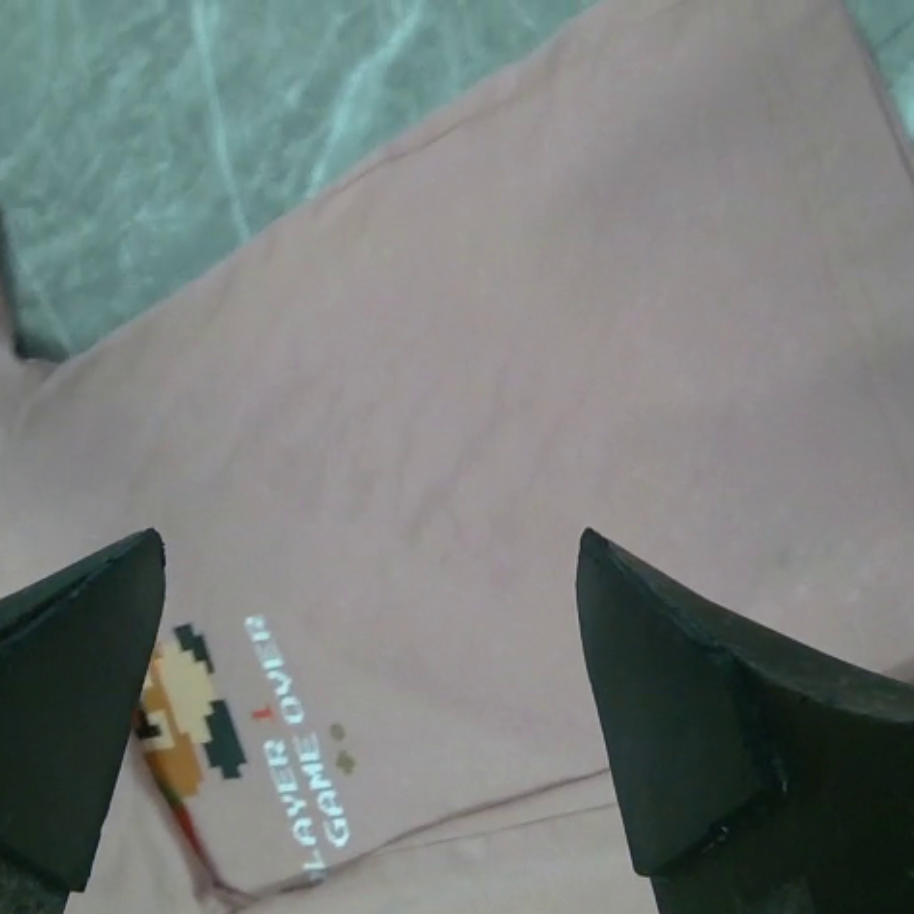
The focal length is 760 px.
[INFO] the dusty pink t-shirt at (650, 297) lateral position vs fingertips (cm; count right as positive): 9
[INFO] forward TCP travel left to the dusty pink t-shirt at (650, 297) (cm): 13
